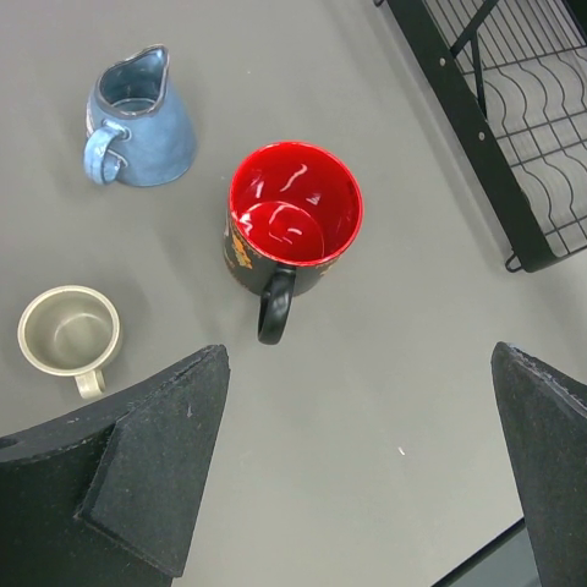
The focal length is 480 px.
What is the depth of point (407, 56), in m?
0.580
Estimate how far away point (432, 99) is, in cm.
57.4
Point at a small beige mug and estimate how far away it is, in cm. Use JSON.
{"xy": [69, 327], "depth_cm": 39.4}
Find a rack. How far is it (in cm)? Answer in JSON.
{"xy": [579, 153], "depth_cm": 62.2}
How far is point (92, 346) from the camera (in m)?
0.397
